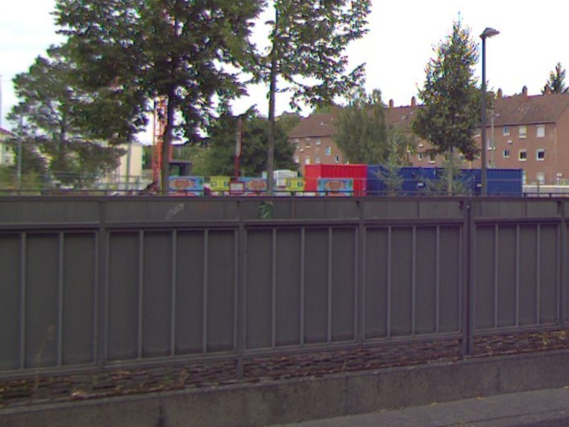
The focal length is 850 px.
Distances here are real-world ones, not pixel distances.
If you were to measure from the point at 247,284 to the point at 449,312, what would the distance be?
4.20ft

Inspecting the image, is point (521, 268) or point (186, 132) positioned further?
point (186, 132)

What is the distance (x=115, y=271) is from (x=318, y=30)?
12635 millimetres

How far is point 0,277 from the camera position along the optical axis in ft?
14.8

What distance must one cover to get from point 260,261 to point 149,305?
601mm

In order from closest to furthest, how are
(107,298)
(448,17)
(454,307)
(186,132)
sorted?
(107,298), (454,307), (186,132), (448,17)

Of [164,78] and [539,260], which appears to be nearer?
[539,260]

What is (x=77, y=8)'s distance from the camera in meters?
26.9

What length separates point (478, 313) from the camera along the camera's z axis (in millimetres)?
5352

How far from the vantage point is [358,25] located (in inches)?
699

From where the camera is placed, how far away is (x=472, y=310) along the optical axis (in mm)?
5303

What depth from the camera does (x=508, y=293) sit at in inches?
211

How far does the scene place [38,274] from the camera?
4.60m

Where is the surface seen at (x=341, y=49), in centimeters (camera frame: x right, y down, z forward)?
(118, -323, 1761)

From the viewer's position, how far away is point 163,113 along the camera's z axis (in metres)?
28.5

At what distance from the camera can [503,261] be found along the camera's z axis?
5408 millimetres

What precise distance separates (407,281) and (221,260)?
3.64 ft

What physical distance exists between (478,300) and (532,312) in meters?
0.47

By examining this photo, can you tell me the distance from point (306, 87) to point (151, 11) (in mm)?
9453

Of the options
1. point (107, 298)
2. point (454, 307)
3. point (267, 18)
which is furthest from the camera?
point (267, 18)

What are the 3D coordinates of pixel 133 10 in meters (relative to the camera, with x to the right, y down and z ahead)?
(-4.22, -5.70, 26.28)

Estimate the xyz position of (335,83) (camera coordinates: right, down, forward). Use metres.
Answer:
(1.06, -2.57, 17.71)

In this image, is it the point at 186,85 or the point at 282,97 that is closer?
the point at 282,97
